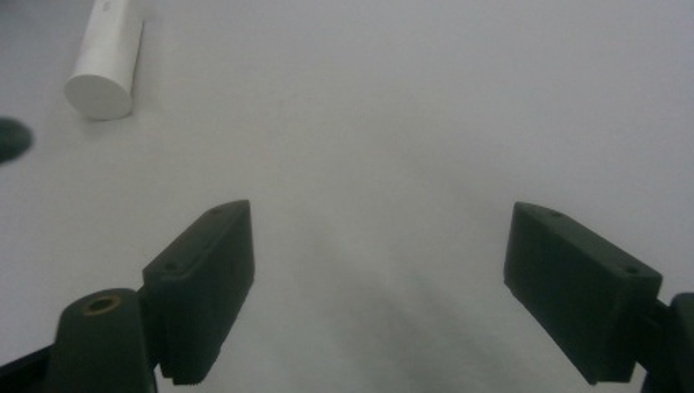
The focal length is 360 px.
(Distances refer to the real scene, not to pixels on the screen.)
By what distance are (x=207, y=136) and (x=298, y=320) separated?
0.100 meters

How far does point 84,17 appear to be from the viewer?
0.226 m

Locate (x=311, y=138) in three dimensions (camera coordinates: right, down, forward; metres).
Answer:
(-0.017, -0.028, 0.174)

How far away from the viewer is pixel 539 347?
127mm

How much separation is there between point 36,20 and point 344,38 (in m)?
0.196

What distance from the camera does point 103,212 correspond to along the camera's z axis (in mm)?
153

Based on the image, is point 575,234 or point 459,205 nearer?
point 575,234

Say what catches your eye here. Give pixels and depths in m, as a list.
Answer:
- white cylinder [107,56]: 0.171 m

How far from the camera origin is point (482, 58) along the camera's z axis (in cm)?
20.5

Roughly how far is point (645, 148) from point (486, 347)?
0.132 meters

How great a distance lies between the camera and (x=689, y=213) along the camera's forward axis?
154mm

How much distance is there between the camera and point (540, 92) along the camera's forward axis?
19.1 centimetres

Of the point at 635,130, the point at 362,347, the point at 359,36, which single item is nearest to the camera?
the point at 362,347

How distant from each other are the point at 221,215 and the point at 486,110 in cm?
15.0

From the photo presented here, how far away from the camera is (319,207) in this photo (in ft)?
0.509

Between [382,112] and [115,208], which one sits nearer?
[115,208]

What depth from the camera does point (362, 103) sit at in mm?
186

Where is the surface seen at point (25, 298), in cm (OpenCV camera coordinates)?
(-12.1, 3.9, 13.3)
